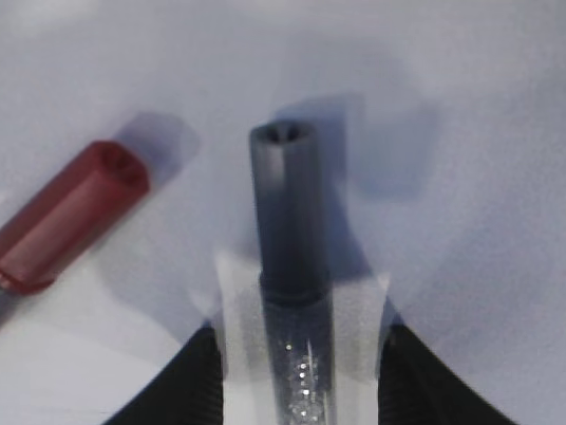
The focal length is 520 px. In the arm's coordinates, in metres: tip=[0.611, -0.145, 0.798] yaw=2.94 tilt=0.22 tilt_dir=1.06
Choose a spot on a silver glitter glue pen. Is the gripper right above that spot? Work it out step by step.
Silver glitter glue pen: pixel (296, 318)
Spot straight below the gripper: (298, 342)
Gap right in the image ≈ 0.000 m
Gap up in the image ≈ 0.020 m
Image right, in the arm's axes = (cos(yaw), sin(yaw)) = (cos(2.94), sin(2.94)) = (-0.980, 0.200)
Image up, in the arm's axes = (-sin(yaw), cos(yaw)) = (-0.200, -0.980)
Move = gap right * image right + gap up * image up = 0.000 * (-0.980, 0.200) + 0.020 * (-0.200, -0.980) = (-0.004, -0.020) m
New position = tip + move = (0.611, -0.145) + (-0.004, -0.020) = (0.607, -0.165) m
Distance to move = sqrt((-0.004)^2 + (-0.020)^2) = 0.02040 m
Lined up (within 0.02 m)? 0.02040 >= 0.02, so no
